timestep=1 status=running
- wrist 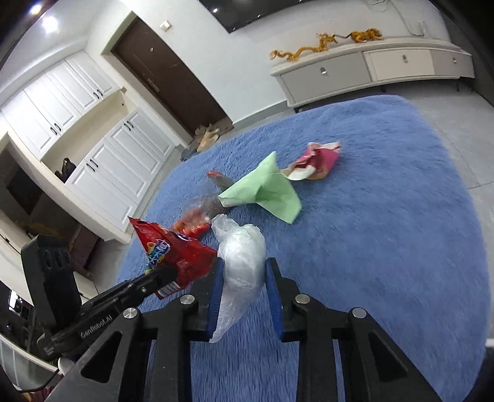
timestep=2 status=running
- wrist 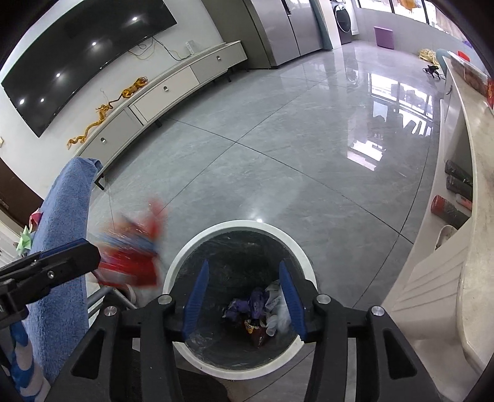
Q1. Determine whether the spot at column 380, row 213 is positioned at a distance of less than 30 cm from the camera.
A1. no

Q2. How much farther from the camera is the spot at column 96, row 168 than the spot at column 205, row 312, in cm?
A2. 6.8 cm

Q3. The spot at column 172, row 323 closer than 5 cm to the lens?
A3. no

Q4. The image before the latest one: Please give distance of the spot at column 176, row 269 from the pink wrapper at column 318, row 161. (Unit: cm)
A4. 17.6 cm

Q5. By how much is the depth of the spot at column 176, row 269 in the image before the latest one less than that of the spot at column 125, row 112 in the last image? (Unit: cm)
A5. 91.4 cm

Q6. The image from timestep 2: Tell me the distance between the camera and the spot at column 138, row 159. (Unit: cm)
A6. 124.2 cm

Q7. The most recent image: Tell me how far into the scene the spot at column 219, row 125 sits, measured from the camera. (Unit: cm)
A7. 103.8 cm

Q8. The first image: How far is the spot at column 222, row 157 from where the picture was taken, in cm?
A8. 36.2 cm

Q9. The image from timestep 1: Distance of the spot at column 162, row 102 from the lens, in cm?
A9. 210.0 cm

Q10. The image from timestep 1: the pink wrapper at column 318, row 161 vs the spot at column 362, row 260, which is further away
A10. the pink wrapper at column 318, row 161

